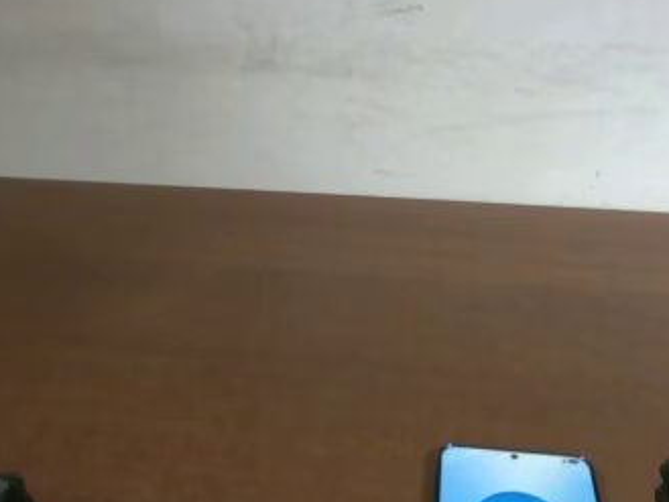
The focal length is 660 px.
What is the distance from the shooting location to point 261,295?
0.47 metres

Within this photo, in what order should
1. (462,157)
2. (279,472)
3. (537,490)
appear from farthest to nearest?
(462,157), (279,472), (537,490)

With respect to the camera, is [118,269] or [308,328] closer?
[308,328]

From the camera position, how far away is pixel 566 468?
1.032ft

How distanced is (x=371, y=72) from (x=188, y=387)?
12.70 inches

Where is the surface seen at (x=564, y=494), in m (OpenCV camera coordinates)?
(0.107, 0.114, 0.300)

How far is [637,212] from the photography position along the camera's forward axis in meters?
0.59

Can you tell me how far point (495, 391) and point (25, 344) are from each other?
293 mm

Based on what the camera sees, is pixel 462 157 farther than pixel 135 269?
Yes

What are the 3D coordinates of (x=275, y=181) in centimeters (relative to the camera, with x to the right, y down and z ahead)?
(-5.6, -6.5, 63.3)

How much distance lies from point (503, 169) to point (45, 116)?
43.1cm

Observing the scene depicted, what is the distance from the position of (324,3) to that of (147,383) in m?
0.34

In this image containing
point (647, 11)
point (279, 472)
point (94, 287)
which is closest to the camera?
point (279, 472)

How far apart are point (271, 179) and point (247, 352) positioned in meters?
0.26

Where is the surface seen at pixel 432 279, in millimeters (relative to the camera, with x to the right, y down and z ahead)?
(73, 21, 489)

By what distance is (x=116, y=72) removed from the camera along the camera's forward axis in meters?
0.60

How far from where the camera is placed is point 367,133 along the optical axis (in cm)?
59.9

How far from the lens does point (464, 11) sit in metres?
0.54

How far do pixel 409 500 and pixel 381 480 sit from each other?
0.060ft

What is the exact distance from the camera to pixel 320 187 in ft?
2.06

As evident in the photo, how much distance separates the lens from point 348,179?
62.1 cm

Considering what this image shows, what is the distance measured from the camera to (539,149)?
58.4cm

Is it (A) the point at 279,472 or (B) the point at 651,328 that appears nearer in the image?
(A) the point at 279,472
